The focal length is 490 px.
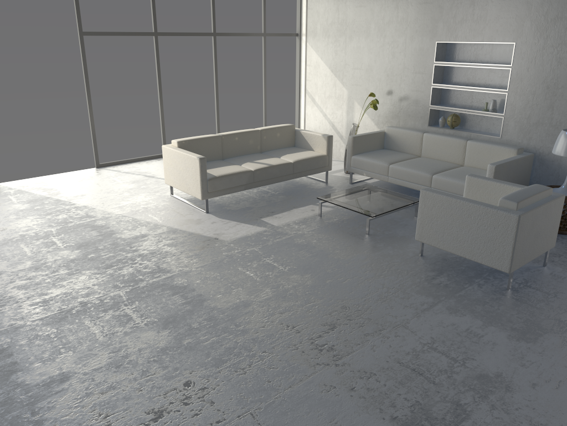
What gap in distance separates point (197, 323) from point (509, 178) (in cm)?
343

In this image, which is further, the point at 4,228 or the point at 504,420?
the point at 4,228

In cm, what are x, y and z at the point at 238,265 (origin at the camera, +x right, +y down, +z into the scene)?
(-36, 42, 393)

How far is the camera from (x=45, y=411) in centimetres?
240

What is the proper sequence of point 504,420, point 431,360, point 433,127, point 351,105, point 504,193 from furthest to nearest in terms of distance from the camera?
point 351,105 > point 433,127 > point 504,193 > point 431,360 > point 504,420

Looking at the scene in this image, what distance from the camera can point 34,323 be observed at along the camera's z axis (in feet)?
10.3

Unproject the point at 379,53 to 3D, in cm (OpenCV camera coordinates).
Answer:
(123, -206, 634)

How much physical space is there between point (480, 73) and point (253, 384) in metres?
4.58

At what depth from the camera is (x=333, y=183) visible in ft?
20.0

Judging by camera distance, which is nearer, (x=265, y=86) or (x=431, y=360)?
(x=431, y=360)

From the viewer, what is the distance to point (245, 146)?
589 cm

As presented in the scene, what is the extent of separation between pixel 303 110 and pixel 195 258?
5.32m

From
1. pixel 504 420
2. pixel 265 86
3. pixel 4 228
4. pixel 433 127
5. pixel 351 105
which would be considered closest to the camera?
pixel 504 420

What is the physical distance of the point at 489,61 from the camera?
5486mm

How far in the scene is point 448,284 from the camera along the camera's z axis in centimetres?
364

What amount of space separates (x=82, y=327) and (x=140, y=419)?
0.97 meters

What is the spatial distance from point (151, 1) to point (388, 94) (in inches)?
136

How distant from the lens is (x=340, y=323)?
314 centimetres

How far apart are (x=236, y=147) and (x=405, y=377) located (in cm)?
377

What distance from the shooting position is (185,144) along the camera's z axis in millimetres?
5367

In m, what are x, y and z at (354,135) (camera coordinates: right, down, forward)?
(0.86, -0.94, 5.97)

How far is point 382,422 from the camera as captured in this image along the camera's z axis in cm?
234
